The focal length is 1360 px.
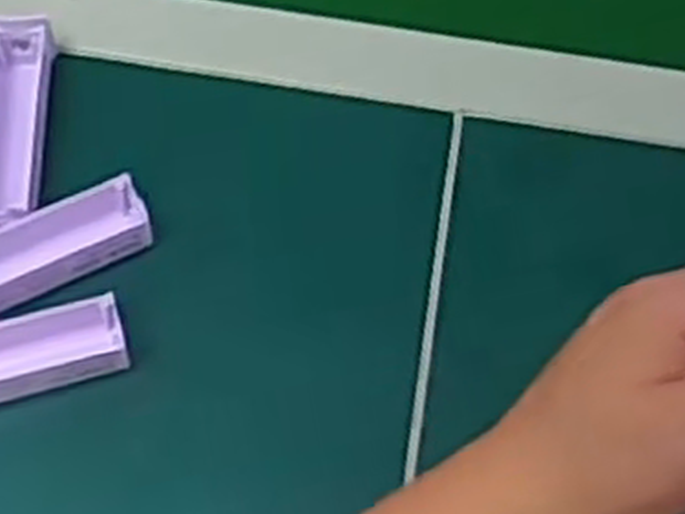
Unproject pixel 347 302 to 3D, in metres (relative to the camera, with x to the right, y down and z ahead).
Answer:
(0.002, 0.020, 0.597)

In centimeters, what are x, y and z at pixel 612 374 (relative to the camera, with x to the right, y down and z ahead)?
(8.4, 3.6, 42.9)

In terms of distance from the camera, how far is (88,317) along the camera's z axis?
1.801 feet

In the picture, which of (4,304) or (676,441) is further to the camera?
(4,304)

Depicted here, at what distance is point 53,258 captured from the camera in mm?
568

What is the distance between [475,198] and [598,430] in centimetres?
24.0

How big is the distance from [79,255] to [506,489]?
0.738 feet

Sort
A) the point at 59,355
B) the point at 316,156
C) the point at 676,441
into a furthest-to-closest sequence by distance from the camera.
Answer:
1. the point at 316,156
2. the point at 59,355
3. the point at 676,441

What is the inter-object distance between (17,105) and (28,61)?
0.020m

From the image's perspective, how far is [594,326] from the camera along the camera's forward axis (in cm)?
43.4

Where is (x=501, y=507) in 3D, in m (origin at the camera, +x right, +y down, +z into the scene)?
(0.050, 0.078, 0.434)

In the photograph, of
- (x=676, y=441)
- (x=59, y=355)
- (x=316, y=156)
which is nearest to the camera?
(x=676, y=441)

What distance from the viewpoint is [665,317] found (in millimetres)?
428

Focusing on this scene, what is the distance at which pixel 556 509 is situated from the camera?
433 mm

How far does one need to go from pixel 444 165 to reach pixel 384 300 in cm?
6.8

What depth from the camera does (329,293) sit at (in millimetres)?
603

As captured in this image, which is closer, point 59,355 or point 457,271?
point 59,355

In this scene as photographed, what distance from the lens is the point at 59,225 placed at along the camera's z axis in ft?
1.868

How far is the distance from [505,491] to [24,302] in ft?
0.769

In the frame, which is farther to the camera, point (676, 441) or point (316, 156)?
point (316, 156)

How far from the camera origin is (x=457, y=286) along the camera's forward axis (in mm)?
635

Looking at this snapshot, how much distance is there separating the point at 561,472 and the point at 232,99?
276 mm

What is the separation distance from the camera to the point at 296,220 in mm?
617
